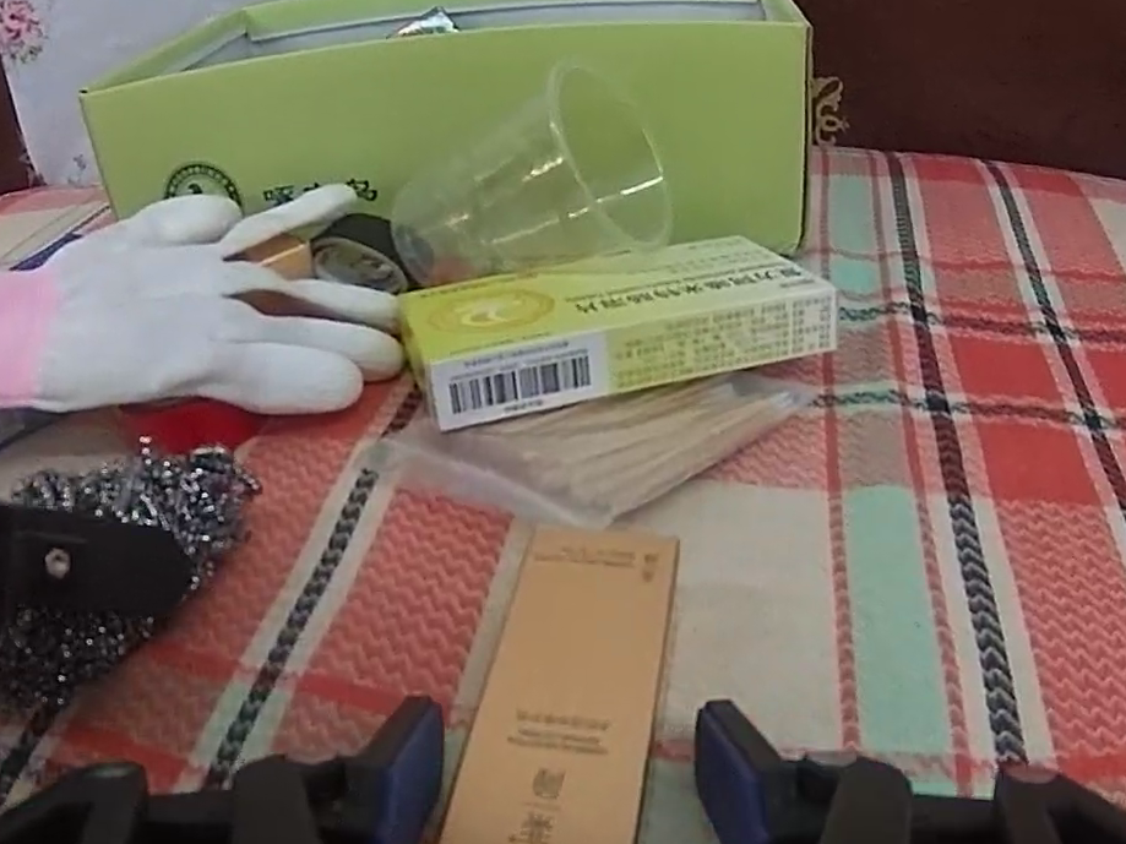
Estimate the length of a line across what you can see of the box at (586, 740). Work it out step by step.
Actual span ≈ 2.8 cm
Edge pixels: (471, 724), (650, 749)
Apparent span = √((650 - 471)² + (749 - 724)²) = 181 px
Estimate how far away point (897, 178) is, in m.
0.374
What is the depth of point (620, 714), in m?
0.139
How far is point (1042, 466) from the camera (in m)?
0.226
